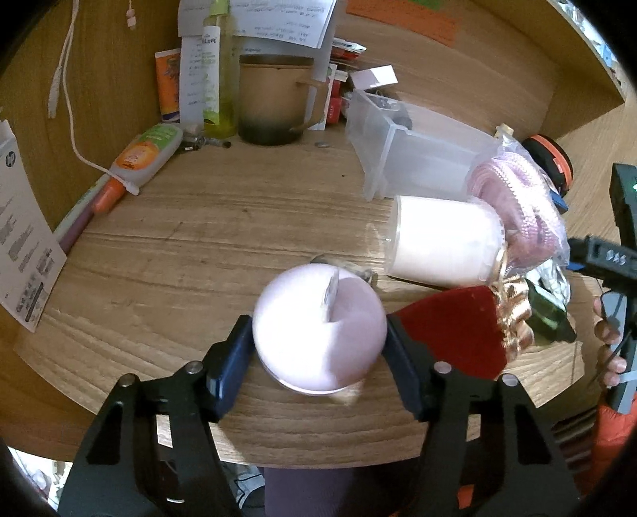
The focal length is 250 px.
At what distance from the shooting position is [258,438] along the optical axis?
8.7 centimetres

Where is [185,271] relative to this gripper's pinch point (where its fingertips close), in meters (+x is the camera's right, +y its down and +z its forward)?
(-0.086, -0.025, 0.012)

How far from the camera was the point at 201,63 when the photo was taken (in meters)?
0.215

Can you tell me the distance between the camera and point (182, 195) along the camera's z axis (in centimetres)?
19.3

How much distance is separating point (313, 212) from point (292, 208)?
17 mm

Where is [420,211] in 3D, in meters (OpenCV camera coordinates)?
(0.058, -0.026, 0.129)

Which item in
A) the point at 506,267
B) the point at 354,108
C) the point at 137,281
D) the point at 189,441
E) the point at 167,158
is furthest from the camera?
the point at 354,108

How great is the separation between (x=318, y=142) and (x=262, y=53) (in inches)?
6.12

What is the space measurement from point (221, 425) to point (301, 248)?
123mm

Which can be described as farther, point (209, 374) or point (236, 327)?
point (236, 327)

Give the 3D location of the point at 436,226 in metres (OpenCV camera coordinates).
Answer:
(0.066, -0.017, 0.124)

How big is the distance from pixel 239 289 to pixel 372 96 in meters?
0.297

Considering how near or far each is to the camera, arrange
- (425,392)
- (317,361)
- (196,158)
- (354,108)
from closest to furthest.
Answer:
(425,392)
(317,361)
(196,158)
(354,108)

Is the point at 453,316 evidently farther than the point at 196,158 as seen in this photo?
No

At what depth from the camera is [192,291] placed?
0.134m

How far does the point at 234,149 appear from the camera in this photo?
0.261 meters

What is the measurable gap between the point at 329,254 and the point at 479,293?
0.102m

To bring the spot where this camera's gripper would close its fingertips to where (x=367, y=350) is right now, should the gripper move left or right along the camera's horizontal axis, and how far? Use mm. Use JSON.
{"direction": "right", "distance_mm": 20}

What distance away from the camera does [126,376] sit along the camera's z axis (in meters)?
0.060

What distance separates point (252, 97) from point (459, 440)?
1.019ft

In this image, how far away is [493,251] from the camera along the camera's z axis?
11.3cm

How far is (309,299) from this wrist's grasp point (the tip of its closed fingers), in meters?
0.038

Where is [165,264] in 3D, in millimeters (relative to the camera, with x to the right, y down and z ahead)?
(-104, 5, 143)

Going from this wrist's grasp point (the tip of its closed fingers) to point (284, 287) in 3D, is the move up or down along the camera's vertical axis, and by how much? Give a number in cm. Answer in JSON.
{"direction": "up", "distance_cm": 2.2}

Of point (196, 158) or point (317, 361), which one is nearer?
point (317, 361)

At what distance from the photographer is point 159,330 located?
0.113 m

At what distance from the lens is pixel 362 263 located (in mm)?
170
